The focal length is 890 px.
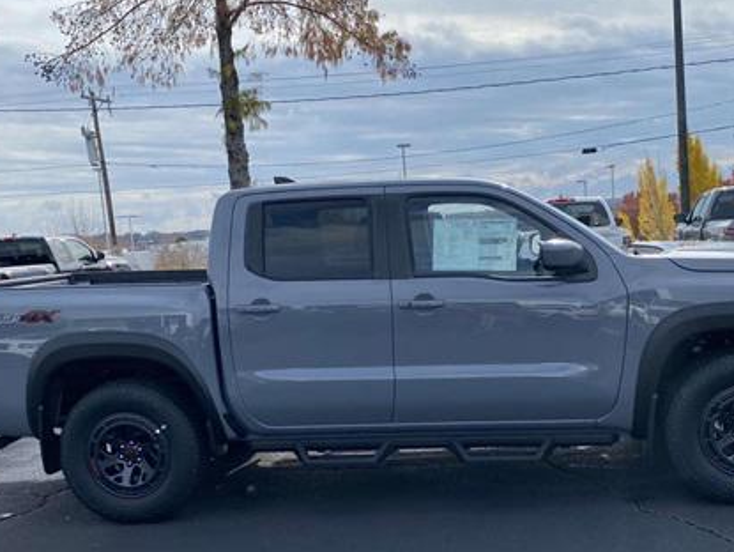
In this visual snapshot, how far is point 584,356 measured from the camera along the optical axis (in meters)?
4.89

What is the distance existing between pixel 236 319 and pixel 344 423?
0.86m

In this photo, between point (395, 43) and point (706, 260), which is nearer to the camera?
point (706, 260)

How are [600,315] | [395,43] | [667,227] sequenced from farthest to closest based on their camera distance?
1. [667,227]
2. [395,43]
3. [600,315]

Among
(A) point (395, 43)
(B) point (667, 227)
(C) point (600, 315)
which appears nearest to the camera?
(C) point (600, 315)

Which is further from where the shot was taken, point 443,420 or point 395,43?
point 395,43

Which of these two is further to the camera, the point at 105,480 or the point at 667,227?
the point at 667,227

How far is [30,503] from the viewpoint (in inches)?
233

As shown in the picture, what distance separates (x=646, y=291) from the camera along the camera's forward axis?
15.9 feet

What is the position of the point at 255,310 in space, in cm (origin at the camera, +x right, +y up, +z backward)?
(-63, -20, -505)

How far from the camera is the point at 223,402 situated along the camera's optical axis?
16.8ft

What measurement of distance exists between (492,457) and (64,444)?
98.9 inches

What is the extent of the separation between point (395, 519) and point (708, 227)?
35.7ft

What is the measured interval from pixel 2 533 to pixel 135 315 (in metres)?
1.59

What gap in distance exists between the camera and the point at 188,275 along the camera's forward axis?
5842 mm

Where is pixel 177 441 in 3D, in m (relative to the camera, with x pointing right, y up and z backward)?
(-1.10, -0.97, -5.17)

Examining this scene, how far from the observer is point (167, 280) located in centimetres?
568

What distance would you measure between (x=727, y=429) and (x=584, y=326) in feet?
3.38

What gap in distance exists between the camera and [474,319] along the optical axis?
4928 mm

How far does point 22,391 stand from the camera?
5286 mm

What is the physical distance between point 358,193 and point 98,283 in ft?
5.65

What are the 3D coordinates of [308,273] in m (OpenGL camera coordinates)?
(-0.33, 0.01, -5.13)

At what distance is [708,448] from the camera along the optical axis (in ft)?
16.1
